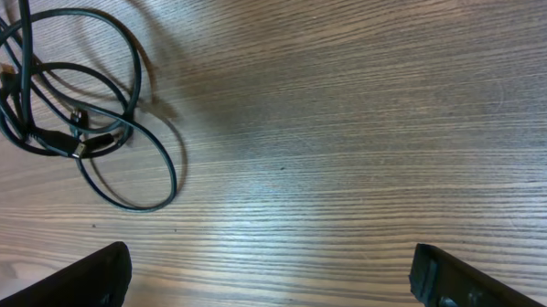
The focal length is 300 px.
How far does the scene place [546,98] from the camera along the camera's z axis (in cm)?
18.0

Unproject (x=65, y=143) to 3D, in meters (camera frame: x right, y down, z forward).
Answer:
(-0.159, -0.007, 0.226)

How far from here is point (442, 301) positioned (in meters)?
0.082

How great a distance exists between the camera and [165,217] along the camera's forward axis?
1.112 feet

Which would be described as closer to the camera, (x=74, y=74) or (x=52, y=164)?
(x=74, y=74)

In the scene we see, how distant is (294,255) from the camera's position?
301mm

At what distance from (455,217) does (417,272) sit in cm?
16.8

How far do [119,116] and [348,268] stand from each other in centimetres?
26.3

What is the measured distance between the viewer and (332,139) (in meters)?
0.235

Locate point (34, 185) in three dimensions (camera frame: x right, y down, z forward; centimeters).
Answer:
(-32.0, 4.4, 39.7)

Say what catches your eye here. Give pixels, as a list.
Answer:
- cables [69, 105]

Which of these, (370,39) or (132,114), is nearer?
(370,39)

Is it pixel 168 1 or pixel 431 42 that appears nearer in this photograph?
pixel 431 42

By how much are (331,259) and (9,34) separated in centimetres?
37.1

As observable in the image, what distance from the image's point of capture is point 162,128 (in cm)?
28.6

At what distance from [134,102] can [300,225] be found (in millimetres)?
193

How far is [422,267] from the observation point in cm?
9.1

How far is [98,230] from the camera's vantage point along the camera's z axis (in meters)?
0.392
